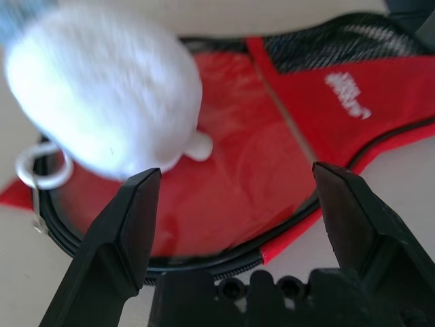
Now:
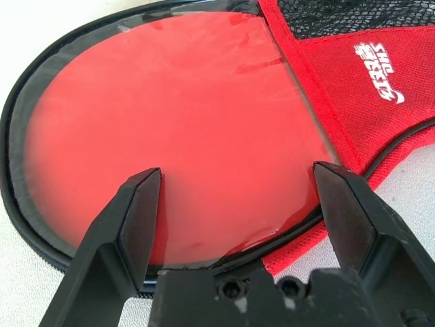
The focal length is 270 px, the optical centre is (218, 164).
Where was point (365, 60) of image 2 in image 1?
[335, 87]
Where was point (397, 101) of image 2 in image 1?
[364, 117]
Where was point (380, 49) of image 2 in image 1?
[349, 76]
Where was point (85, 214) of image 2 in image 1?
hidden
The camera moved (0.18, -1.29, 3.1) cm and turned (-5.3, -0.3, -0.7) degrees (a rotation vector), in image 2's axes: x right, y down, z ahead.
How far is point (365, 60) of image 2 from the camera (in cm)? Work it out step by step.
Same point in image 1: (335, 87)
Lens distortion: small
Without the rotation = (335, 87) rotated by (5.3, 0.3, 0.7) degrees = (342, 60)
Shift in x = 342 - 365 = -23 px
Pixels from centre = 342 - 218 = 124 px
Depth = (focal length * move right - pixels from centre * move ahead) / shift = (270 * 0.18 - 124 * 3.1) / (-23) = (48.6 - 384.4) / (-23) = -335.8 / (-23) = 14.6 cm
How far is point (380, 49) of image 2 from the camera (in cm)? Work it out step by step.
Same point in image 1: (349, 76)
Lens distortion: small
Without the rotation = (349, 76) rotated by (5.3, 0.3, 0.7) degrees = (357, 49)
Shift in x = 357 - 380 = -23 px
Pixels from centre = 357 - 218 = 139 px
Depth = (focal length * move right - pixels from centre * move ahead) / shift = (270 * 0.18 - 139 * 3.1) / (-23) = (48.6 - 430.9) / (-23) = -382.3 / (-23) = 16.6 cm
